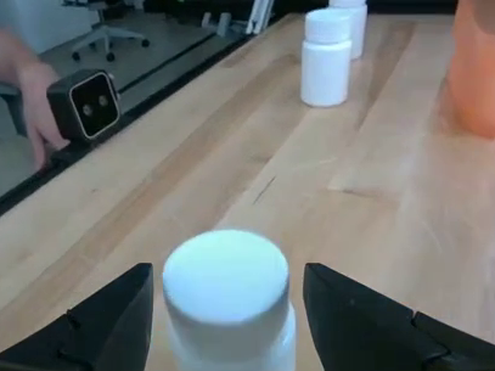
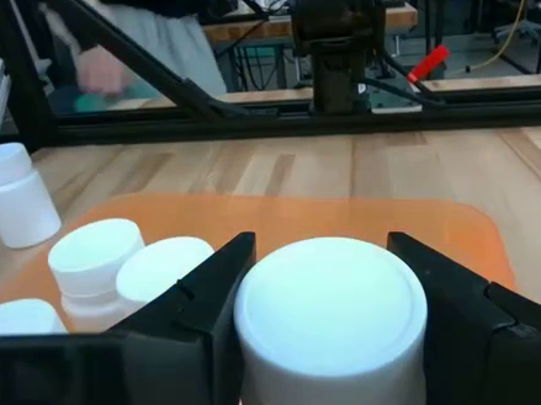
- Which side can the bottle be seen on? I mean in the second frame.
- Left.
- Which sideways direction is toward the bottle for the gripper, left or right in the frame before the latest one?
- Right.
